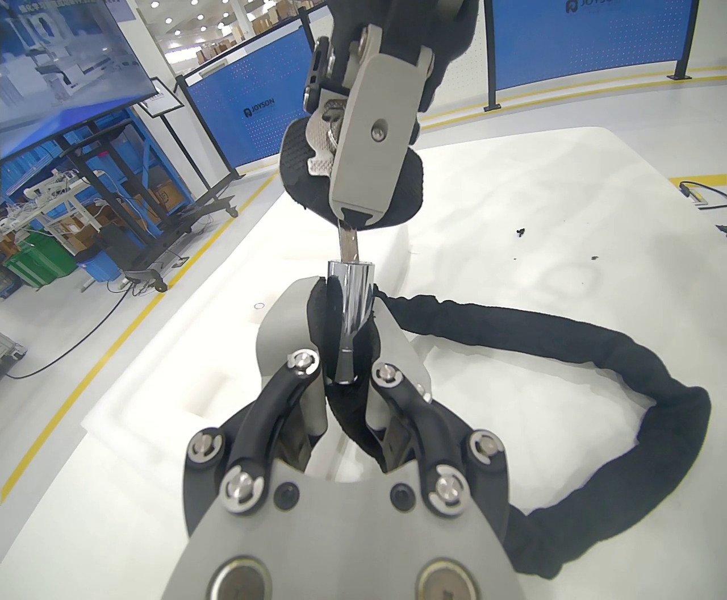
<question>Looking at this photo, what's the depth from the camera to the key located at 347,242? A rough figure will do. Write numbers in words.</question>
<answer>Eleven centimetres.</answer>
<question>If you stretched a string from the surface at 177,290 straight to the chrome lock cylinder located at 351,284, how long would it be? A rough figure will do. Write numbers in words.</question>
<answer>Two hundred six centimetres.</answer>
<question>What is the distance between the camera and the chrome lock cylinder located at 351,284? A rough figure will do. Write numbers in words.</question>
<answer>Eleven centimetres.</answer>
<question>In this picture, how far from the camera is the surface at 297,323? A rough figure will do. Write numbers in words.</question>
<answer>Ten centimetres.</answer>
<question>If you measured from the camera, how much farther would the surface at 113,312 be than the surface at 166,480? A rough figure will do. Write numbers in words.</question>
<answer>One hundred seventy-four centimetres.</answer>
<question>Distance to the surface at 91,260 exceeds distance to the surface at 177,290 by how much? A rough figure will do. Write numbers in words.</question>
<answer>Thirty-six centimetres.</answer>
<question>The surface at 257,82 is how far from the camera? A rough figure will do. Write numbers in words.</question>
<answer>Two hundred fifty-seven centimetres.</answer>
